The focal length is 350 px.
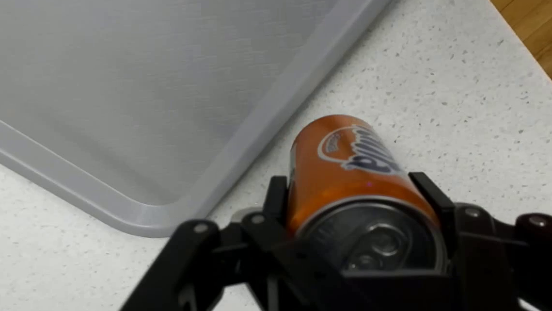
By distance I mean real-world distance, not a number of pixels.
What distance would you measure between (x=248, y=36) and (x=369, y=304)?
184 millimetres

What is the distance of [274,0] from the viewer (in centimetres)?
21.0

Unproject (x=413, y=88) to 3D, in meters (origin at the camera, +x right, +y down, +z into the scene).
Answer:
(0.089, -0.043, 0.228)

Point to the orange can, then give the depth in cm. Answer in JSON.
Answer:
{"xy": [356, 184], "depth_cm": 12.7}

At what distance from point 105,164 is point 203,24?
13.2cm

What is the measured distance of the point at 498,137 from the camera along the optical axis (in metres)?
0.238

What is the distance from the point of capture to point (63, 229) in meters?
0.303

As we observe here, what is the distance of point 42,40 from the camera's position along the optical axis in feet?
0.756

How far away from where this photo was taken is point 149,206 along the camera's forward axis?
0.926 feet

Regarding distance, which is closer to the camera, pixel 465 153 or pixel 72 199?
pixel 465 153

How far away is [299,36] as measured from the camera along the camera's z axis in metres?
0.218

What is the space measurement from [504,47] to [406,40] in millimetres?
59

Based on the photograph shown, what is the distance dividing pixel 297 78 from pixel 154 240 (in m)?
0.187

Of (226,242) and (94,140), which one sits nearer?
(226,242)

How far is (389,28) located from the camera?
0.700 ft

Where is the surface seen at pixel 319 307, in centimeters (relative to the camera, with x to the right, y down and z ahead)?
(0.9, 3.2, 7.4)

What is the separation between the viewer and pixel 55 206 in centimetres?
29.3

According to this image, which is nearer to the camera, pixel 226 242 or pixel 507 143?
pixel 226 242
